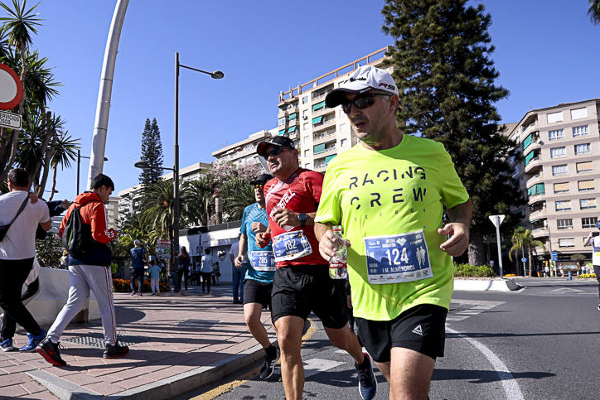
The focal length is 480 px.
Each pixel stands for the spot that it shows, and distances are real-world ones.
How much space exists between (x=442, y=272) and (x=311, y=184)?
135cm

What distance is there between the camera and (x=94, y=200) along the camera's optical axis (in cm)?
469

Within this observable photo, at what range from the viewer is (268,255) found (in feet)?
13.1

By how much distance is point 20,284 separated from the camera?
4589mm

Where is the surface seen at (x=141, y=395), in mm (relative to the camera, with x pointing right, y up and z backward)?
(-1219, -1502, -3470)

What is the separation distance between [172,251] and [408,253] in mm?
19261

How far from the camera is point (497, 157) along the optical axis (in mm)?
30210

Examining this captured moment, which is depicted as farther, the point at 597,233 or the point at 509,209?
the point at 509,209

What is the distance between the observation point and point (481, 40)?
1194 inches

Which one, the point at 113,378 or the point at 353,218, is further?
the point at 113,378

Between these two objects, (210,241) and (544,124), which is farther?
(544,124)

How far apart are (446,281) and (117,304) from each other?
10896mm

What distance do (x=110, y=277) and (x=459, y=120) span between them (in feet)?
90.6

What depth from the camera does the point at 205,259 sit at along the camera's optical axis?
2089 cm

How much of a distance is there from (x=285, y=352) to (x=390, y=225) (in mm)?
1209

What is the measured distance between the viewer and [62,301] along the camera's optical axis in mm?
6794

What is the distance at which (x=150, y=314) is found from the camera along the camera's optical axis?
911 cm

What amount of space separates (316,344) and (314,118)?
7215cm

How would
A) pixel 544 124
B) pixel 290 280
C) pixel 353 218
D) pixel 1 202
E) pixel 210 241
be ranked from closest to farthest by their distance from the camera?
1. pixel 353 218
2. pixel 290 280
3. pixel 1 202
4. pixel 210 241
5. pixel 544 124

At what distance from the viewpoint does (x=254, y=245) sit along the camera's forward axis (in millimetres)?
4207

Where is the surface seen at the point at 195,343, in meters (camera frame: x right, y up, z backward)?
(-1.32, -1.81, -5.80)

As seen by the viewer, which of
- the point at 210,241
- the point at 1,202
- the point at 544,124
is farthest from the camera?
the point at 544,124

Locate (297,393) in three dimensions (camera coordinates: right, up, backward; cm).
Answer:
(-2, -115, -278)
